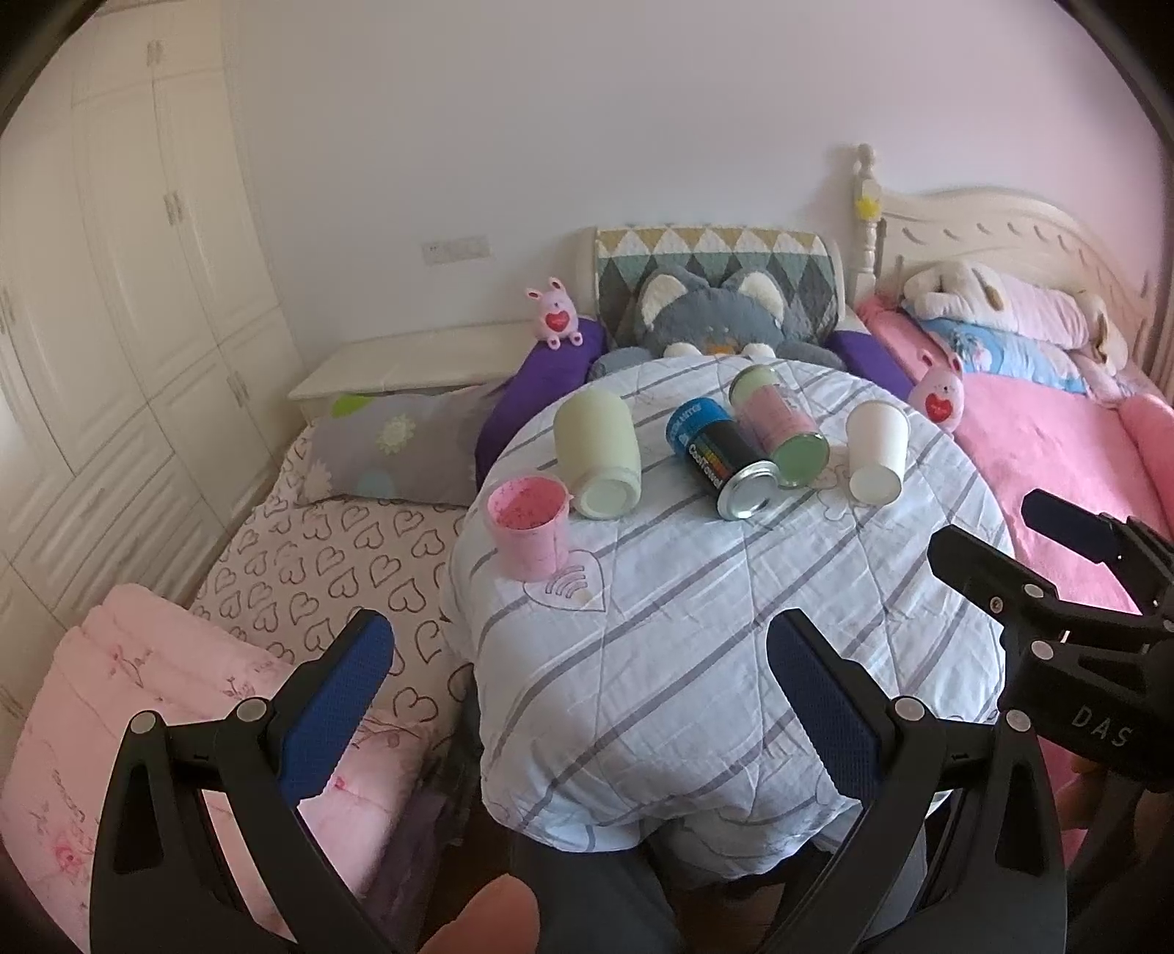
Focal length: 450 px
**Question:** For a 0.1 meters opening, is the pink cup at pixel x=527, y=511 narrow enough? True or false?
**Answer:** True.

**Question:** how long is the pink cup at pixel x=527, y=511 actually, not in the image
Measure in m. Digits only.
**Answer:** 0.083

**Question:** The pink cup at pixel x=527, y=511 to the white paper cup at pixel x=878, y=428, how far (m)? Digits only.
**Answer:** 0.332

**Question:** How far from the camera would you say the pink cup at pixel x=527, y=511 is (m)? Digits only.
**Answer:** 0.353

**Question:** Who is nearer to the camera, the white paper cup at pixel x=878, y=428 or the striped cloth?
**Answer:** striped cloth

